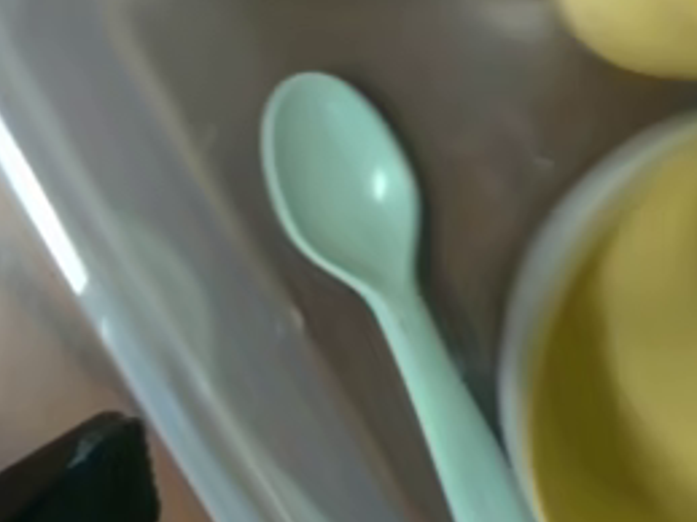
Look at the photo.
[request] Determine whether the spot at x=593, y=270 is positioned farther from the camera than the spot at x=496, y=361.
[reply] no
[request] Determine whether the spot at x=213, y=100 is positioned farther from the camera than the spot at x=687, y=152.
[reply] yes
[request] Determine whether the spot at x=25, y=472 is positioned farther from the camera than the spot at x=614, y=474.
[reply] no
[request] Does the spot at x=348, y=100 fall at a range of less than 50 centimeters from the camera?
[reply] yes
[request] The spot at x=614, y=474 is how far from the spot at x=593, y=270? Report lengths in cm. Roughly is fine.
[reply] 5
